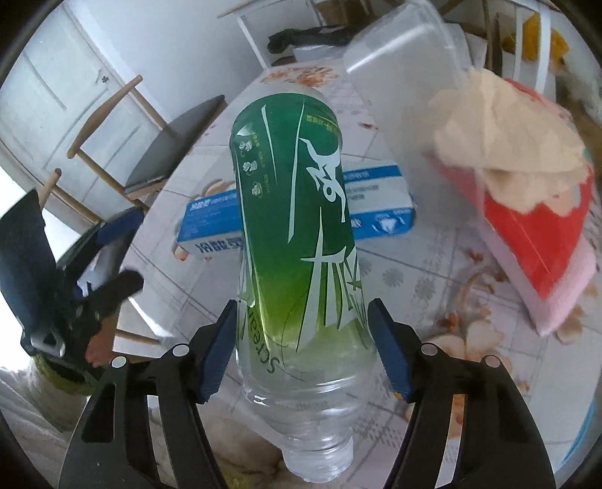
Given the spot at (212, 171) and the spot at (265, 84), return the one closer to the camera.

spot at (212, 171)

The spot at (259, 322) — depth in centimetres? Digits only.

9.2

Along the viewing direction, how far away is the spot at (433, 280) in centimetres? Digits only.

13.8

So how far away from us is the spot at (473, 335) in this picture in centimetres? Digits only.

11.2

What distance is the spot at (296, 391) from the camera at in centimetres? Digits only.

8.3

